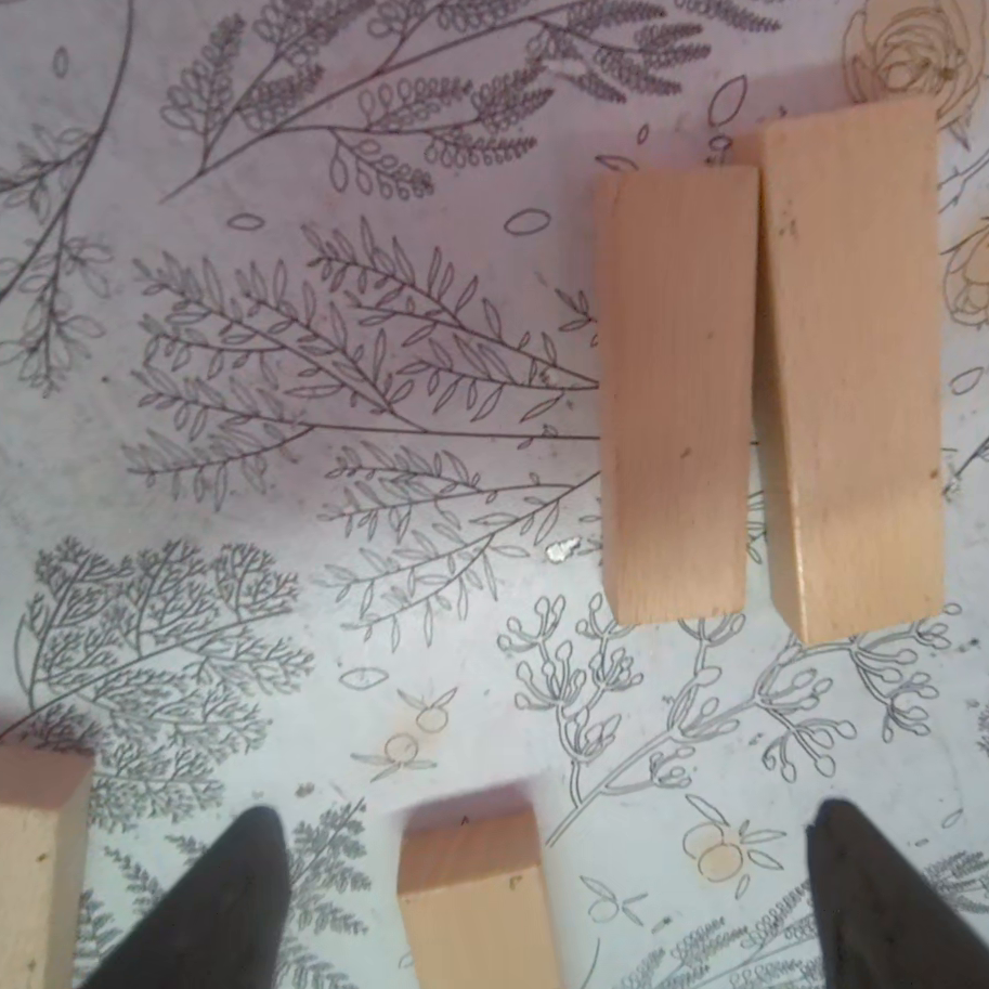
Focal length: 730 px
Longest visible extent of the plain tan block at column 677, row 222? Answer in a sentence.
Answer:
The estimated length of the plain tan block at column 677, row 222 is 75 mm.
gripper aperture needed for the plain tan block at column 677, row 222? Answer in a sentence.
Answer:
The plain tan block at column 677, row 222 has a width of 27 mm.
From the camera, how far is the plain tan block at column 677, row 222? Answer in a sentence.
Answer:
The plain tan block at column 677, row 222 is at a depth of 118 mm.
